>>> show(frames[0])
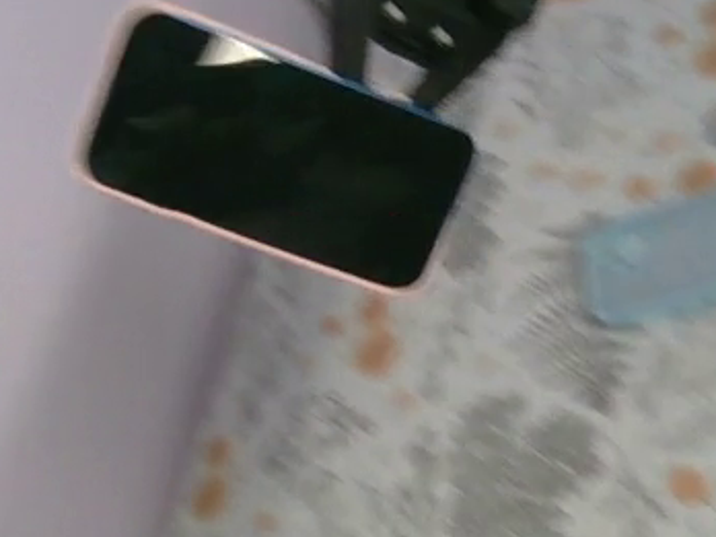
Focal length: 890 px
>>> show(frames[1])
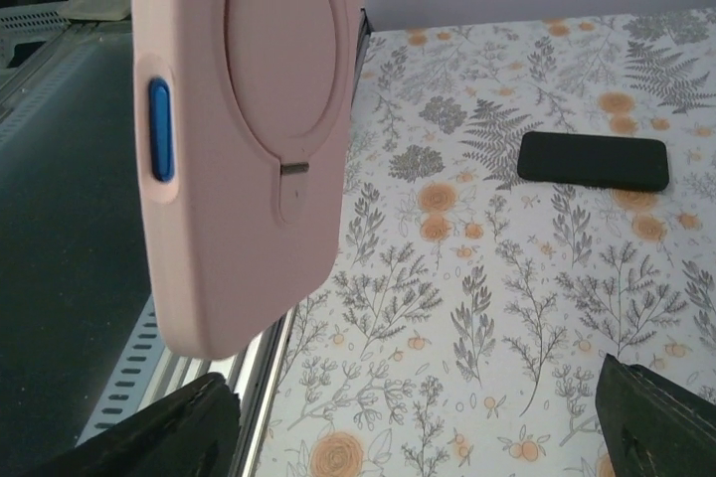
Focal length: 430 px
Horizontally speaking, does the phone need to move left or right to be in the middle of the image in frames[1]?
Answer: left
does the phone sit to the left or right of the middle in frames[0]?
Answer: left
